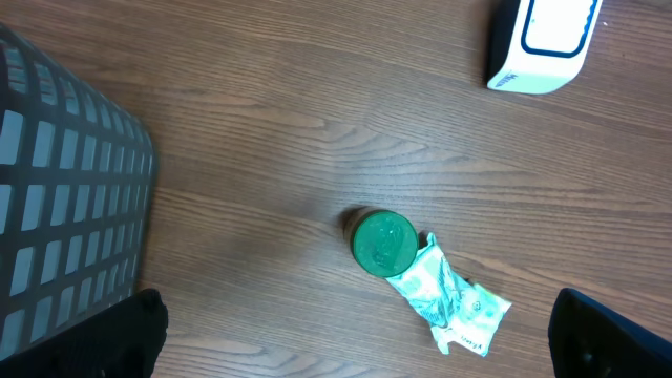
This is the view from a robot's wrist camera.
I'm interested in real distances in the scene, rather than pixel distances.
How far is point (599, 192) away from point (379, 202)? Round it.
Roughly 29 cm.

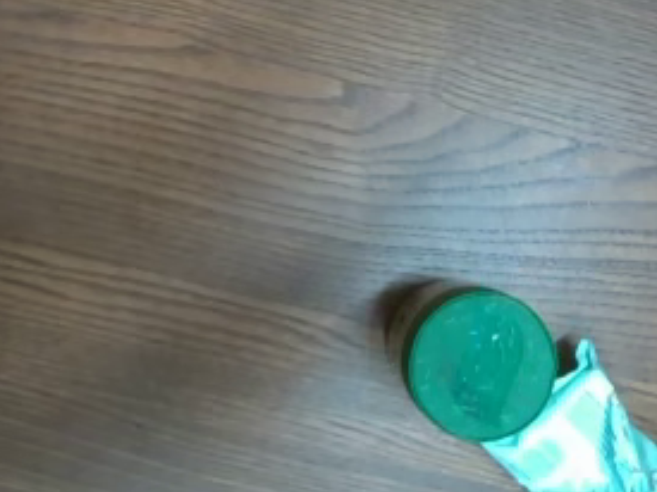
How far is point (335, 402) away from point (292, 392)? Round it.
Roughly 2 cm.

